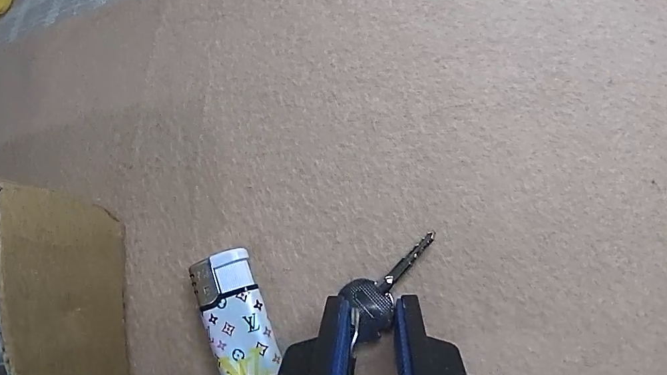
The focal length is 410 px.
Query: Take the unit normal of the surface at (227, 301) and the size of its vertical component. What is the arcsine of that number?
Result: 87°.
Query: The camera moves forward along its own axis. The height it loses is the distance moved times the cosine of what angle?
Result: 16°.
